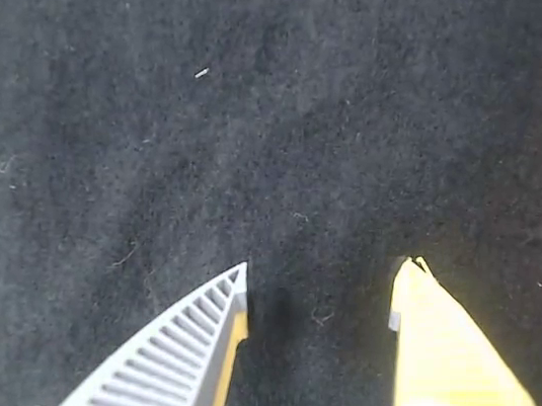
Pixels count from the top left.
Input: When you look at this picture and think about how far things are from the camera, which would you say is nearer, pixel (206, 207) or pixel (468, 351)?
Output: Pixel (468, 351).
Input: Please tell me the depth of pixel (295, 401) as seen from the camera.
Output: Roughly 13.7 cm.
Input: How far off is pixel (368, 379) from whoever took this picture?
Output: Roughly 13.7 cm.
